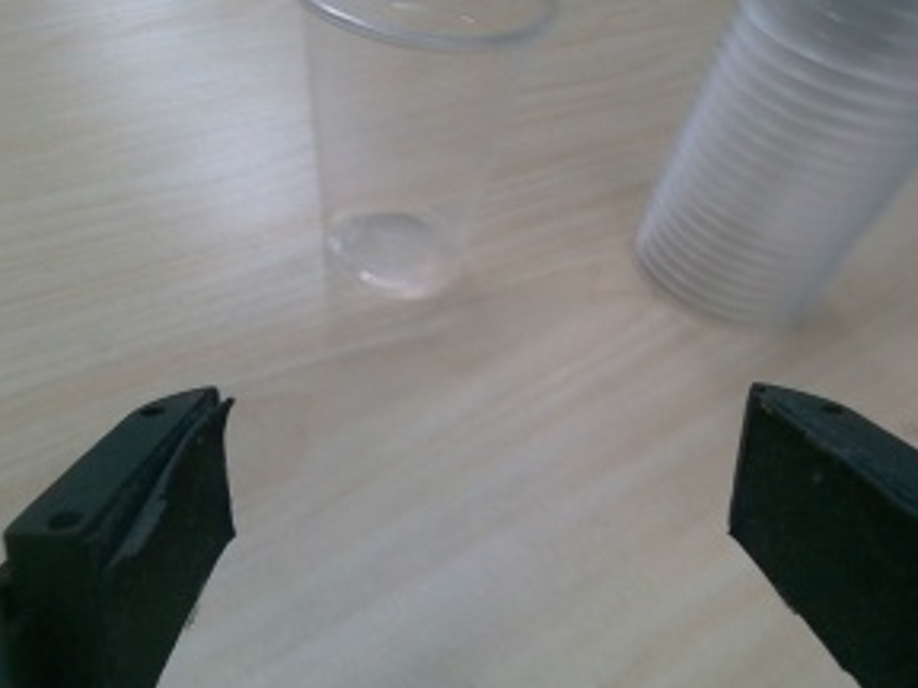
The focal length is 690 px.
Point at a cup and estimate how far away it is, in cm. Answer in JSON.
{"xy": [843, 81], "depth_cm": 18.2}
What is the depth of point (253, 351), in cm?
21.6
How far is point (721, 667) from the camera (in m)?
0.17
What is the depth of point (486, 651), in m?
0.17
